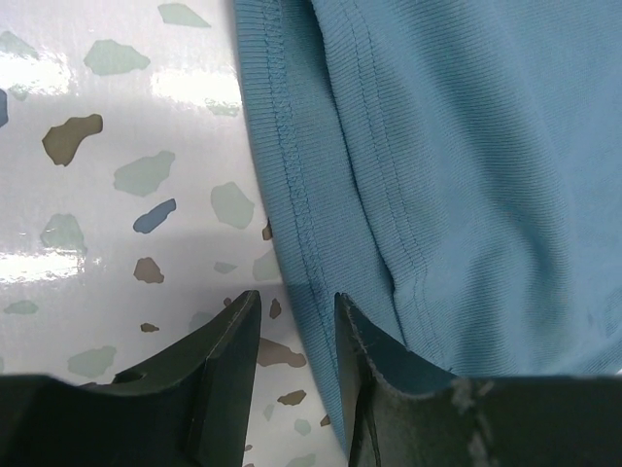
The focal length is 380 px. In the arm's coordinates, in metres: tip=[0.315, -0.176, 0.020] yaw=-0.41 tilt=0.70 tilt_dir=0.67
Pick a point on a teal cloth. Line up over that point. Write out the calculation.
Teal cloth: pixel (437, 140)
Spot straight below the gripper: (289, 291)
Error right in the image ≈ 0.068 m
Error up in the image ≈ 0.061 m
Image right, in the arm's axes = (cos(yaw), sin(yaw)) = (cos(-0.41), sin(-0.41)) = (0.917, -0.399)
Image up, in the arm's axes = (-sin(yaw), cos(yaw)) = (0.399, 0.917)
Move = error right · image right + error up · image up = 0.068 · (0.917, -0.399) + 0.061 · (0.399, 0.917) = (0.087, 0.029) m
Goal = tip + move = (0.315, -0.176) + (0.087, 0.029) = (0.402, -0.147) m
Distance to move = √(0.087² + 0.029²) = 0.092 m
Lined up already (within 0.02 m)? 0.092 ≥ 0.02, so no
